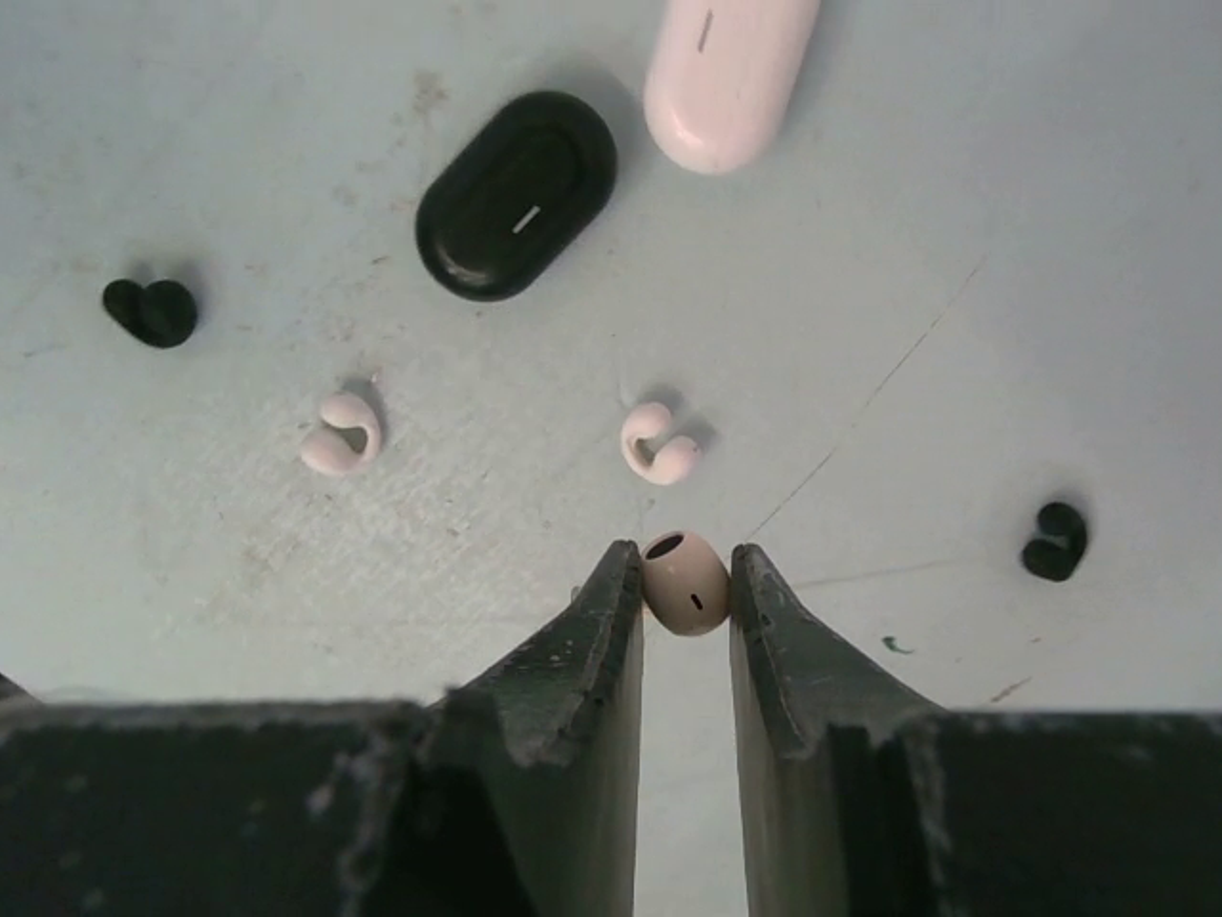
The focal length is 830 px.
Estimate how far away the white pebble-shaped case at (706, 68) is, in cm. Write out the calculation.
True size ~ 3.9 cm
Edges: (654, 51), (790, 97)
Size in pixels = sqrt((790 - 654)**2 + (97 - 51)**2) = 144 px
Distance from the camera = focal length * true size / size in pixels = 830 * 3.9 / 144 = 22.5 cm
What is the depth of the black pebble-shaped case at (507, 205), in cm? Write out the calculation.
True size ~ 6.6 cm
Edges: (436, 280), (596, 113)
Size in pixels = sqrt((596 - 436)**2 + (280 - 113)**2) = 231 px
Distance from the camera = focal length * true size / size in pixels = 830 * 6.6 / 231 = 23.7 cm
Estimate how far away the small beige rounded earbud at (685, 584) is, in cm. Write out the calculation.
True size ~ 1.8 cm
Edges: (682, 531), (689, 634)
Size in pixels = sqrt((689 - 682)**2 + (634 - 531)**2) = 103 px
Distance from the camera = focal length * true size / size in pixels = 830 * 1.8 / 103 = 14.5 cm
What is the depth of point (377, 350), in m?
0.27
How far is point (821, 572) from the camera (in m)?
0.29
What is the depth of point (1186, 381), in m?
0.27
